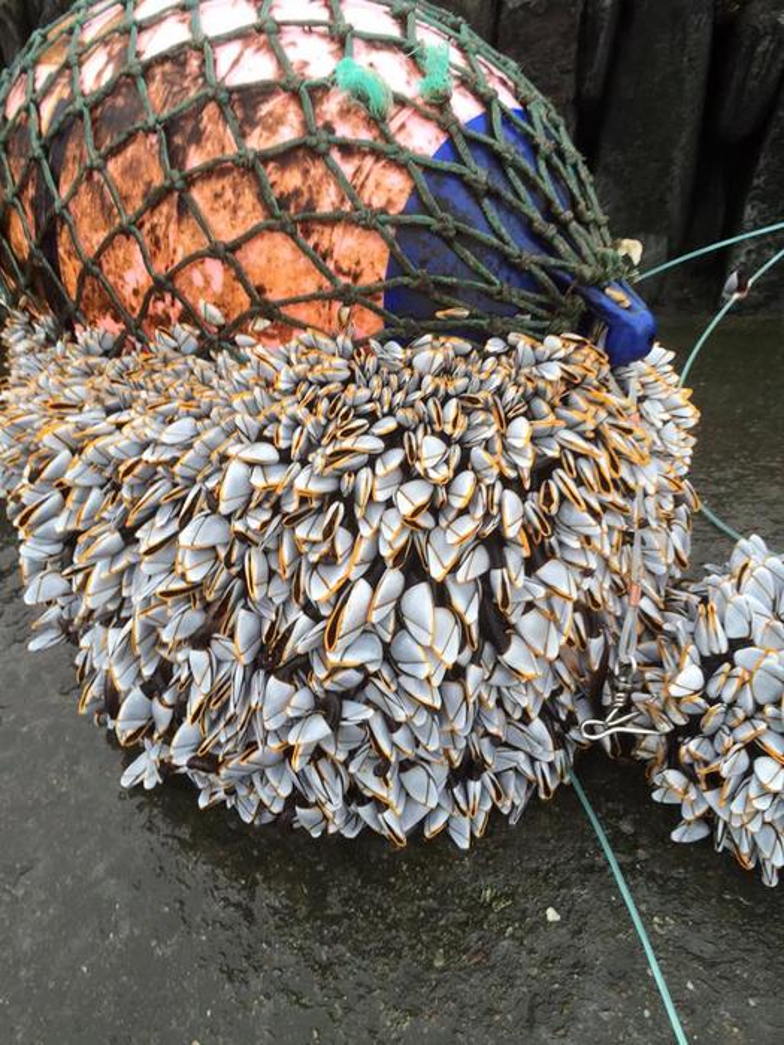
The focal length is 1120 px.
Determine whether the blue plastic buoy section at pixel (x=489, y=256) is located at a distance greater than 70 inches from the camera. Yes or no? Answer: no
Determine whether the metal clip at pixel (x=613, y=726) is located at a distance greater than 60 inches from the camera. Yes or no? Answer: no
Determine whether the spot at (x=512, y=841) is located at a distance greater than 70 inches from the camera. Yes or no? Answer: no
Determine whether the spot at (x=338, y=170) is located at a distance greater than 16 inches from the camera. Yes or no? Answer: yes
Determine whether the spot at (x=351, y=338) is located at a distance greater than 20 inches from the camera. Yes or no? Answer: yes
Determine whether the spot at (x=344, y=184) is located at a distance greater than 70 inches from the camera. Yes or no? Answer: no
